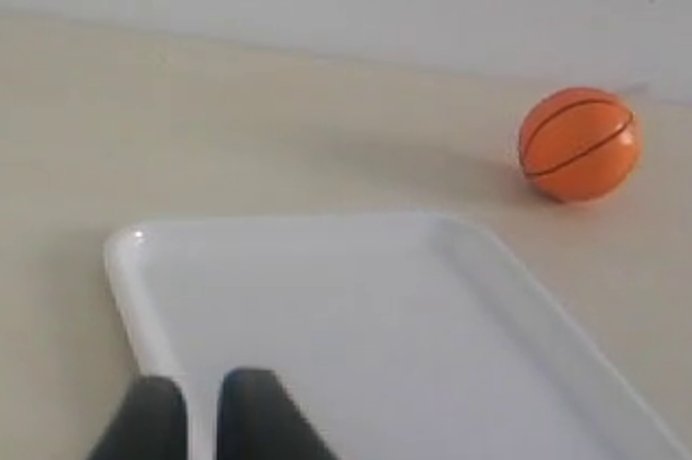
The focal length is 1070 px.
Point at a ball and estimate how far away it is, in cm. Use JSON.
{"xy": [579, 141], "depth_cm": 53.9}
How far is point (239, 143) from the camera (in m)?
0.575
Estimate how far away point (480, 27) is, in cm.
67.2
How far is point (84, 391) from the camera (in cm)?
39.4
